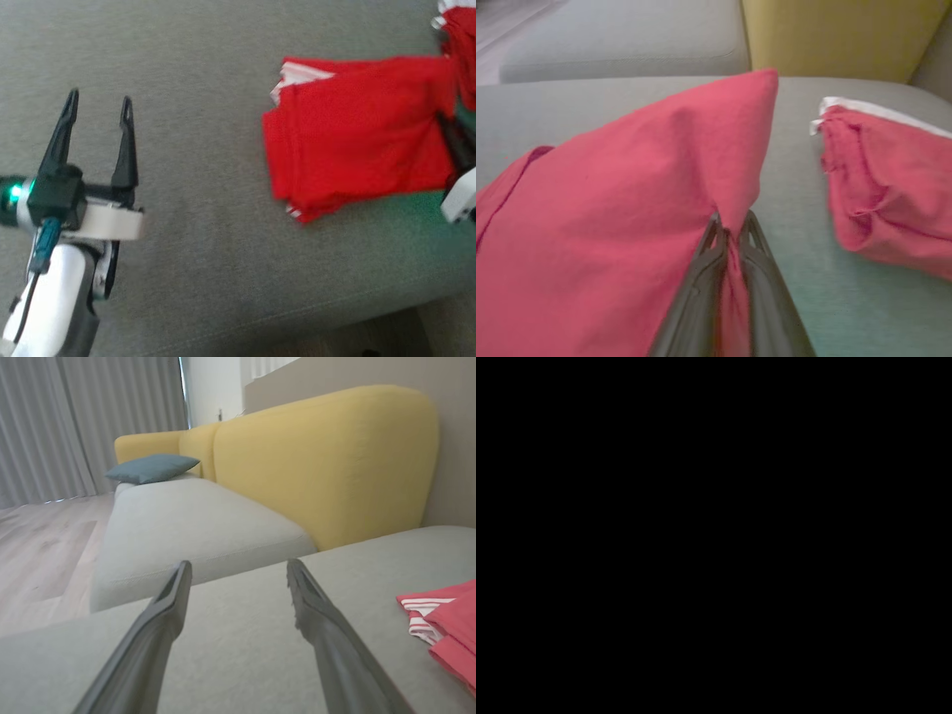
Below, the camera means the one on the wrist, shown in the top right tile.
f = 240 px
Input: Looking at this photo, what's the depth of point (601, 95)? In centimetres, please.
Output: roughly 33 centimetres
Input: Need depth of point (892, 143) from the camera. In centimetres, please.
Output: roughly 16 centimetres
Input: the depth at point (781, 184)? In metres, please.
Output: roughly 0.21 metres
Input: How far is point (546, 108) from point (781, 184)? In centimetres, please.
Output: roughly 29 centimetres
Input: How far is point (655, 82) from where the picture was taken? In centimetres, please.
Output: roughly 36 centimetres
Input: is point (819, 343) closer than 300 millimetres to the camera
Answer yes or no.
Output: yes
